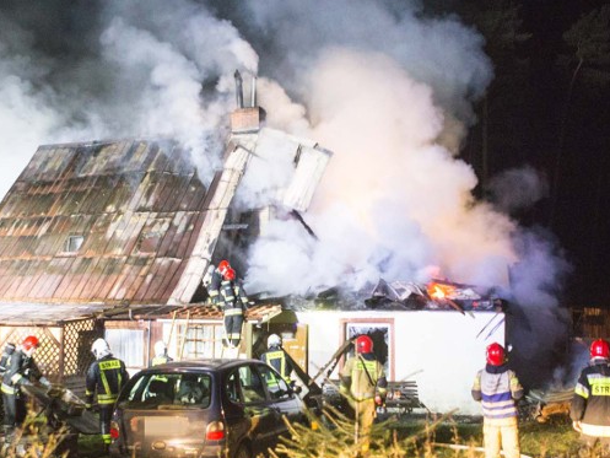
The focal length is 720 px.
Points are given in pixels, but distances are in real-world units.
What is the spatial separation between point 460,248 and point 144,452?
12.5 metres

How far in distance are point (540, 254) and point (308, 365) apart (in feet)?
28.4

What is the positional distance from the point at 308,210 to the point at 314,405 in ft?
27.1

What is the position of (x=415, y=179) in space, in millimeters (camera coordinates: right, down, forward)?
(2853, -1280, 19104)

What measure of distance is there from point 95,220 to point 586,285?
15.9 meters

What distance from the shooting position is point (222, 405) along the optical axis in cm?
771

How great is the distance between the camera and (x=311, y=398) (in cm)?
1080

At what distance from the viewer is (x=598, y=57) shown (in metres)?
33.9

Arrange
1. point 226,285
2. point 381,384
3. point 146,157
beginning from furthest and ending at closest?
point 146,157 > point 226,285 > point 381,384

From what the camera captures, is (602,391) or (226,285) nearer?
(602,391)

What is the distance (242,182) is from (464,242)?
5938mm

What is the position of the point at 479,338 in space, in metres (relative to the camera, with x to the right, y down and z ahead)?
(3.45, 2.18, 14.71)

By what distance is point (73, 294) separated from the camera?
16342 mm

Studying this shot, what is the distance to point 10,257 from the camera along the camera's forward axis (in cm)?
1810

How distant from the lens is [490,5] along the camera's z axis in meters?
30.4

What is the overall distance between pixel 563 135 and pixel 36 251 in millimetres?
27191

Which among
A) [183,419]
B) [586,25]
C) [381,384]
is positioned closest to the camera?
[183,419]

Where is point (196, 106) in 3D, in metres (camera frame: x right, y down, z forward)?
(-2.96, -3.35, 19.48)

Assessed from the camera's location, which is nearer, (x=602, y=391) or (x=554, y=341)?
(x=602, y=391)

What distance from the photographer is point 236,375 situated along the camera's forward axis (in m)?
8.25

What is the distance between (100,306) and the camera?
1546 centimetres

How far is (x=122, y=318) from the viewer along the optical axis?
1488 centimetres

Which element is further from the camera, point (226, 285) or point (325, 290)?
point (325, 290)
